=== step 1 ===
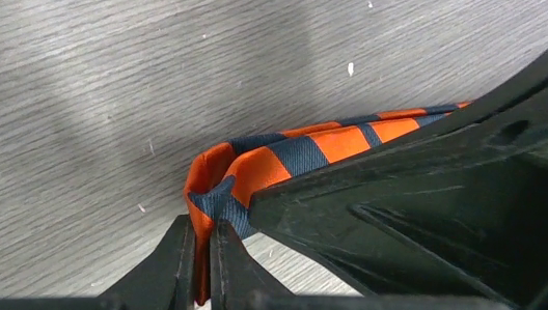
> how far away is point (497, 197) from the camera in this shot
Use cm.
The camera is 12.1 centimeters from point (497, 197).
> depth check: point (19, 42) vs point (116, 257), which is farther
point (116, 257)
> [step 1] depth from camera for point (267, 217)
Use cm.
I'd estimate 15.0 centimeters.
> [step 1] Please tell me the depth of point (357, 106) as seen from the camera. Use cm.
That's 22.1 centimeters.
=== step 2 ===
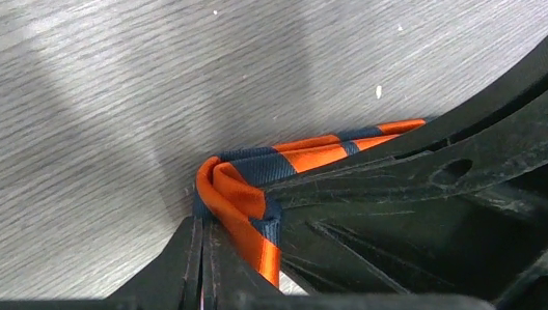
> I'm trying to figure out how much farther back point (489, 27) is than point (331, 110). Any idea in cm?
Approximately 6.1 centimeters.
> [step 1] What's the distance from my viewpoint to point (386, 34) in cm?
Estimated at 22.4 centimeters.
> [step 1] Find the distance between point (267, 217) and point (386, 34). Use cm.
That's roughly 12.0 centimeters.
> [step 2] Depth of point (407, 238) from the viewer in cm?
Point (407, 238) sits about 13.0 centimeters away.
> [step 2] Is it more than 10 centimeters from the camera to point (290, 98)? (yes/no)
Yes
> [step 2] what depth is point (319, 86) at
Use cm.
It's roughly 19.2 centimeters from the lens.
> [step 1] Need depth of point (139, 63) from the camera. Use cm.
15.0 centimeters, roughly.
